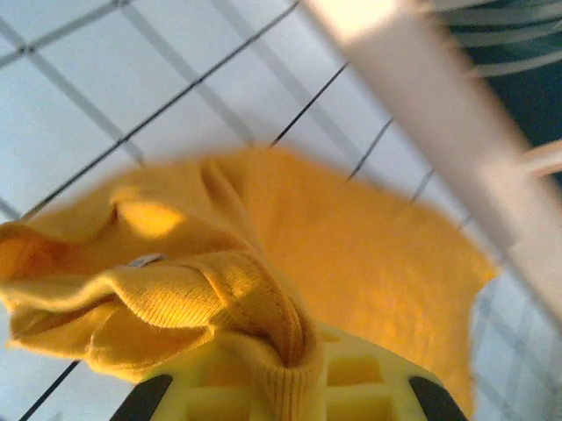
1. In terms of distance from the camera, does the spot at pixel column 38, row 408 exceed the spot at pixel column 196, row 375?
yes
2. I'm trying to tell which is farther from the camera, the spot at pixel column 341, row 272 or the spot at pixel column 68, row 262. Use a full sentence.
For the spot at pixel column 341, row 272 versus the spot at pixel column 68, row 262, the deeper object is the spot at pixel column 341, row 272.
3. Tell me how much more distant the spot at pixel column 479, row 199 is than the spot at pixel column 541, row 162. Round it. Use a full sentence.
The distance from the camera to the spot at pixel column 479, row 199 exceeds that to the spot at pixel column 541, row 162 by 8 cm.
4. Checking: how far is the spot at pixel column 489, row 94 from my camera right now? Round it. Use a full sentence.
The scene depth at the spot at pixel column 489, row 94 is 42 cm.
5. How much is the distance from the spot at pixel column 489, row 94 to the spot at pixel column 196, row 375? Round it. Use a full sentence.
From the spot at pixel column 489, row 94 to the spot at pixel column 196, row 375 it is 48 cm.
